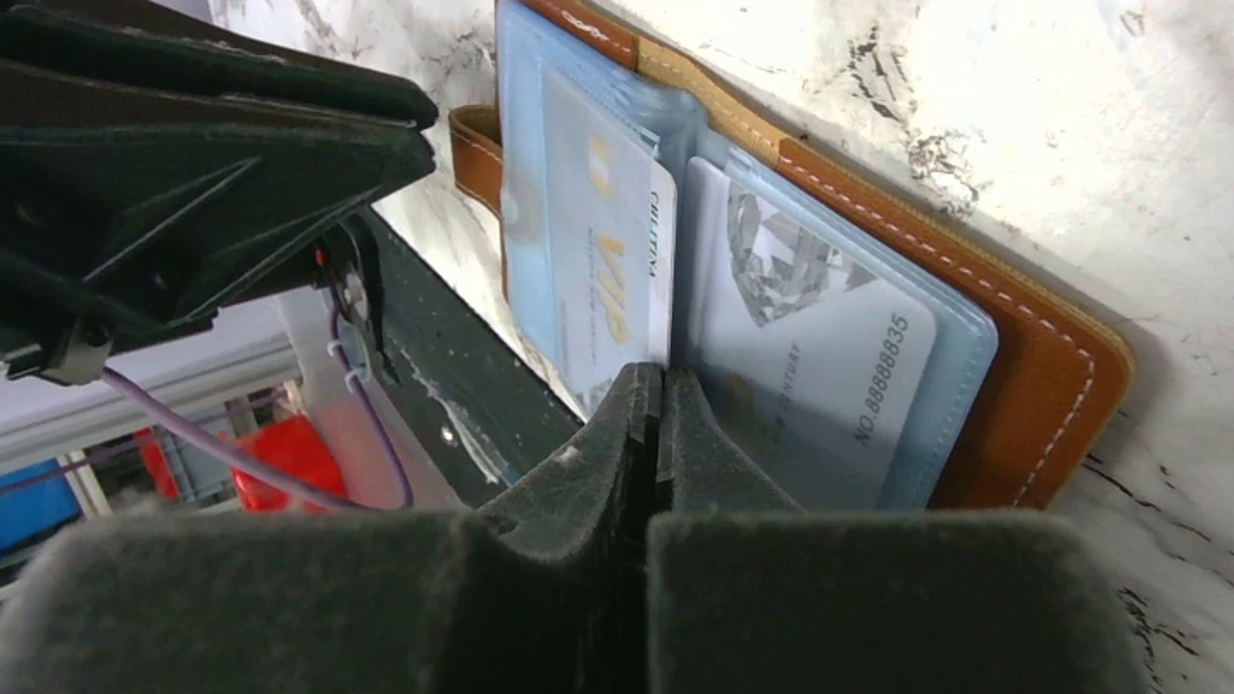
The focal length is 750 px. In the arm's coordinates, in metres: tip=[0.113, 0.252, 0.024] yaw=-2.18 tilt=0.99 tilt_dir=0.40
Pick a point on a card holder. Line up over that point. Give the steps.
Card holder: pixel (1060, 374)
Where the gripper would land: (718, 359)
Offset right in the picture ≈ 0.071 m
Offset up in the picture ≈ 0.031 m
Picture right, in the arm's axes = (cos(yaw), sin(yaw)) = (cos(-2.18), sin(-2.18)) = (-0.572, -0.820)
Picture up, in the arm's axes = (-sin(yaw), cos(yaw)) = (0.820, -0.572)
Move = offset right × picture right + offset up × picture up = 0.071 × (-0.572, -0.820) + 0.031 × (0.820, -0.572) = (-0.015, -0.076) m
New position = tip + move = (0.113, 0.252) + (-0.015, -0.076) = (0.098, 0.176) m
Length of the move = √((-0.015)² + (-0.076)²) = 0.077 m
Already lined up (within 0.02 m)? 0.077 ≥ 0.02, so no
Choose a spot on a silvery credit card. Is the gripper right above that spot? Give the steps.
Silvery credit card: pixel (807, 333)
Where the gripper would land: (718, 359)
Offset right in the picture ≈ 0.033 m
Offset up in the picture ≈ 0.023 m
Picture right, in the arm's axes = (cos(yaw), sin(yaw)) = (cos(-2.18), sin(-2.18)) = (-0.572, -0.820)
Picture up, in the arm's axes = (-sin(yaw), cos(yaw)) = (0.820, -0.572)
Move = offset right × picture right + offset up × picture up = 0.033 × (-0.572, -0.820) + 0.023 × (0.820, -0.572) = (0.000, -0.040) m
New position = tip + move = (0.113, 0.252) + (0.000, -0.040) = (0.113, 0.212) m
Length of the move = √(0.000² + (-0.040)²) = 0.040 m
Lined up (within 0.02 m)? 0.040 ≥ 0.02, so no
